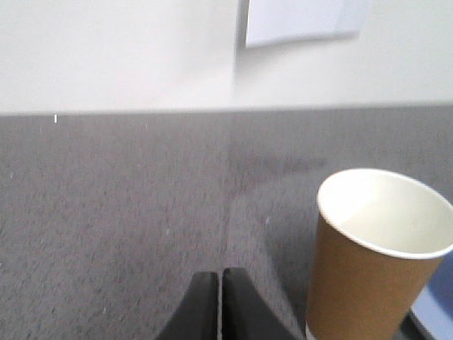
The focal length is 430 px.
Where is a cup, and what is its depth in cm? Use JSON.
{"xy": [374, 270], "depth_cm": 25.6}
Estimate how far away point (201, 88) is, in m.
0.664
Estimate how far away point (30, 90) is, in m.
0.628
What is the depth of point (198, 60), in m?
0.638
